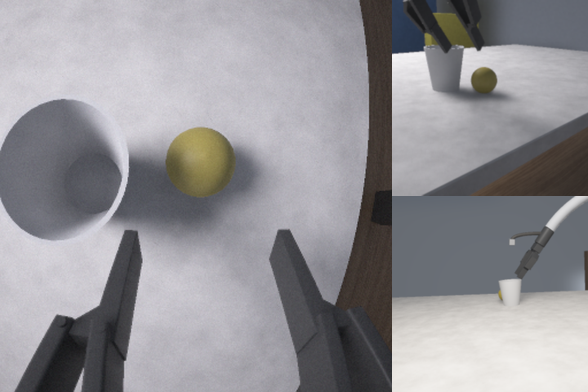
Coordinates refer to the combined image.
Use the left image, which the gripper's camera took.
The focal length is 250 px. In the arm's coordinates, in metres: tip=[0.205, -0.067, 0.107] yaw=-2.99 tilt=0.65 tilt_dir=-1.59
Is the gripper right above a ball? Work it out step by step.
Ball: pixel (200, 162)
Spot straight below the gripper: (185, 230)
Error right in the image: about 0.004 m
Error up in the image: about 0.051 m
Image right, in the arm's axes = (cos(yaw), sin(yaw)) = (cos(-2.99), sin(-2.99)) = (-0.989, -0.151)
Image up, in the arm's axes = (-sin(yaw), cos(yaw)) = (0.151, -0.989)
Move = error right * image right + error up * image up = 0.004 * (-0.989, -0.151) + 0.051 * (0.151, -0.989) = (0.004, -0.051) m
Target = tip + move = (0.205, -0.067) + (0.004, -0.051) = (0.209, -0.118) m
Distance to move = sqrt(0.004^2 + (-0.051)^2) = 0.051 m
Lined up (within 0.02 m)? 0.051 >= 0.02, so no
